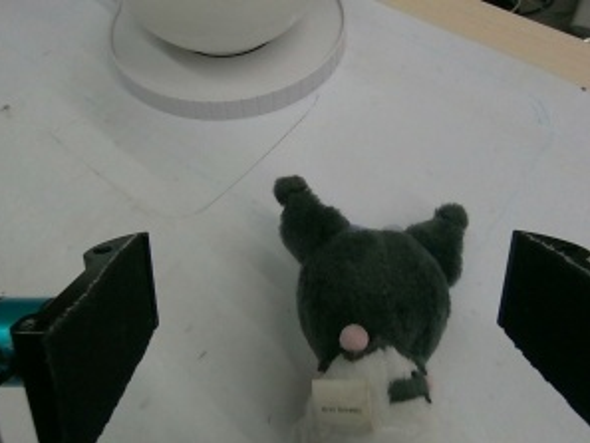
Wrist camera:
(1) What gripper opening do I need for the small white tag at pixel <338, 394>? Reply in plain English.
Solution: Looks like 1.7 centimeters.
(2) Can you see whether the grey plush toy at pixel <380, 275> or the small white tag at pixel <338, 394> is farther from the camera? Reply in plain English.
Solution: It would be the grey plush toy.
